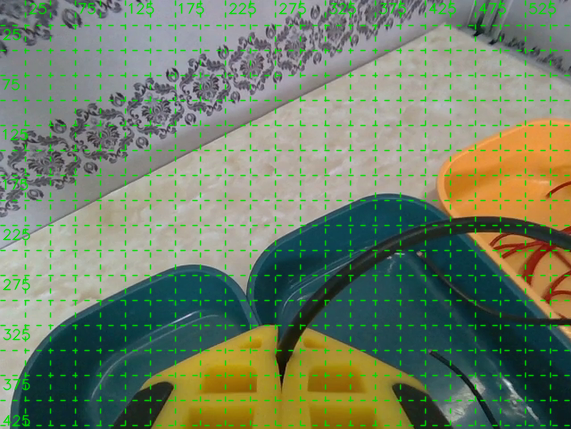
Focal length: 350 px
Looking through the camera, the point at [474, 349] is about 27 cm away.
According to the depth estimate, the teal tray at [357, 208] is 28 cm from the camera.
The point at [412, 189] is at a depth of 36 cm.
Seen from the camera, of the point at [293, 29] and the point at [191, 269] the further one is the point at [293, 29].
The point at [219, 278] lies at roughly 25 cm from the camera.
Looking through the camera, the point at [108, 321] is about 26 cm away.
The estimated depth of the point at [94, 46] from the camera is 30 cm.
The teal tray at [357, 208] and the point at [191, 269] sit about 14 cm from each other.
